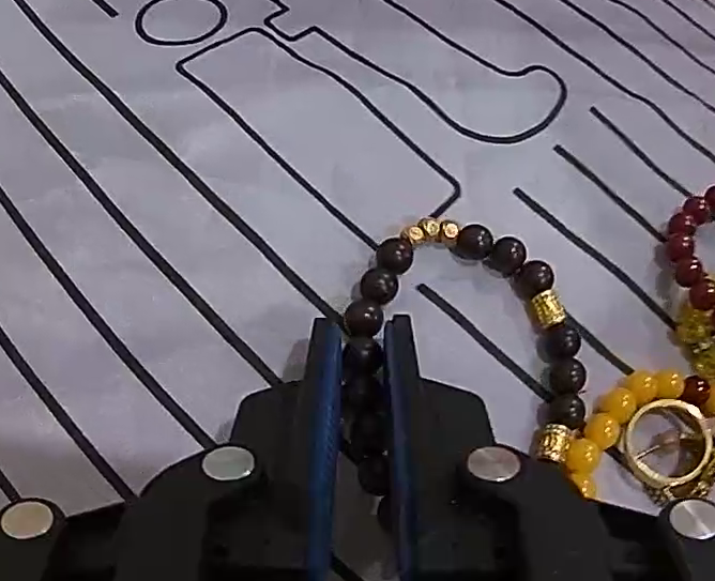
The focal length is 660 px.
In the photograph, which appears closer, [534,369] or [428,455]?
[428,455]

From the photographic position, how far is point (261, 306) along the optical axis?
0.137 meters

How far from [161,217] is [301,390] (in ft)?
0.214

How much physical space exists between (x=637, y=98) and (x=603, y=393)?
9.2cm

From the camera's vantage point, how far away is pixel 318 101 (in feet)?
0.530

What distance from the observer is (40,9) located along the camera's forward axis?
0.165 meters

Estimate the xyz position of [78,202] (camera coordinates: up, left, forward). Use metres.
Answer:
(0.018, 0.064, 0.141)

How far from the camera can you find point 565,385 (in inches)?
5.23

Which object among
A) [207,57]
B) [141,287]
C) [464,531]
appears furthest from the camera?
[207,57]

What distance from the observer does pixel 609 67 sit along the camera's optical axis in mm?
181

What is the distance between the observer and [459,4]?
18.4cm

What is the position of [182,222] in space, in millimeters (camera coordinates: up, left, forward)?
(15, 39, 143)

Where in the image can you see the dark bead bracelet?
(504, 260)

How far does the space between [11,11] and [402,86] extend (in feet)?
0.390

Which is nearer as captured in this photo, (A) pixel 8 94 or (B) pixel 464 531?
(B) pixel 464 531

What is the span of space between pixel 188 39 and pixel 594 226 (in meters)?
0.118

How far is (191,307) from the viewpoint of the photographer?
13.5 centimetres

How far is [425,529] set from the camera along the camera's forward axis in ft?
0.239
